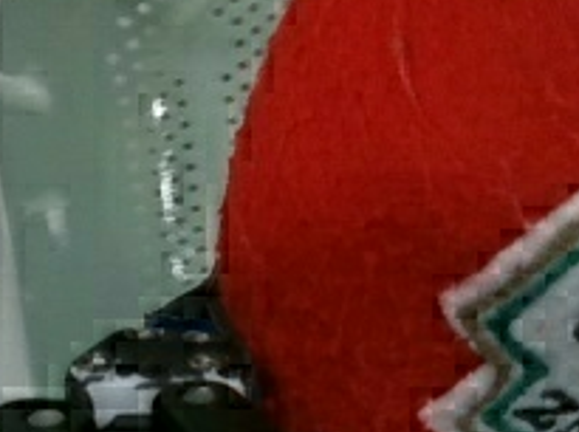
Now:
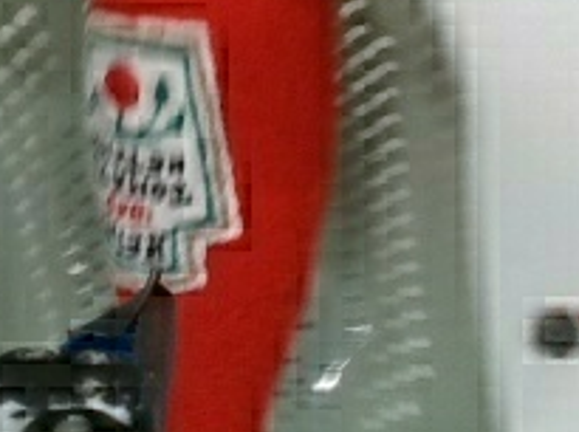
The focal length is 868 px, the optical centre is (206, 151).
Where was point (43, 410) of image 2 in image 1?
on the gripper
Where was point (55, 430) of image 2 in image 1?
on the gripper
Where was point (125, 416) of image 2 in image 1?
on the gripper
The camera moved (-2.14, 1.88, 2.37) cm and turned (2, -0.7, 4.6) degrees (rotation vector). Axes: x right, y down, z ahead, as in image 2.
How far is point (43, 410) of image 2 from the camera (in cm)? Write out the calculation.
Same point in image 1: it moves with the camera, so can't triangulate
Estimated depth ≈ 10.7 cm
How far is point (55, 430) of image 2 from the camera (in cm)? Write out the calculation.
Same point in image 1: it moves with the camera, so can't triangulate
Estimated depth ≈ 10.1 cm
